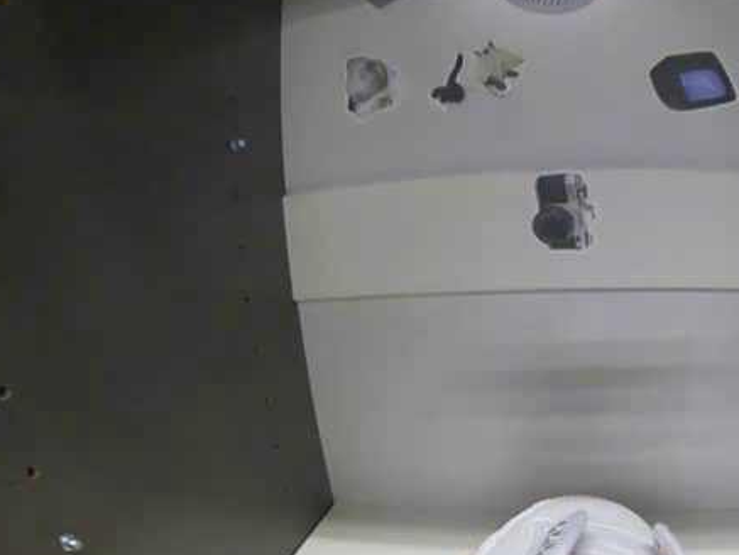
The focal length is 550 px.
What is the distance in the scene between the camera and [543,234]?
0.277 metres

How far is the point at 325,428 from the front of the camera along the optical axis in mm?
330

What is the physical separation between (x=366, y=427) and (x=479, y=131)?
20.5 centimetres

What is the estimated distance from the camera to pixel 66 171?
18.5 cm

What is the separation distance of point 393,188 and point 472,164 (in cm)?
4.5

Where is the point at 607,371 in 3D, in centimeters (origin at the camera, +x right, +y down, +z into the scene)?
(12.5, 5.4, 26.8)

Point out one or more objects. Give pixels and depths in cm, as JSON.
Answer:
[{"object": "cabinet", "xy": [63, 320], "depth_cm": 18.0}]

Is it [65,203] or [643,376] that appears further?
[643,376]

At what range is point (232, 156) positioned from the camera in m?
0.285

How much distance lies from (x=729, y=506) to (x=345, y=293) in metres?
0.270

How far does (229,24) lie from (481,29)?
0.140 meters

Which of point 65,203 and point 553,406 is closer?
point 65,203

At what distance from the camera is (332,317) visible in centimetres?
32.0

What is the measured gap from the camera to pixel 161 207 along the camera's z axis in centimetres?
23.4

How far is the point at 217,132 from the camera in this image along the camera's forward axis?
0.272 m

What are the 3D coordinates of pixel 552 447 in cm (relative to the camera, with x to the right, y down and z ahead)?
(10.1, 10.7, 28.2)

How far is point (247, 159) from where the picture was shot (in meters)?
0.297
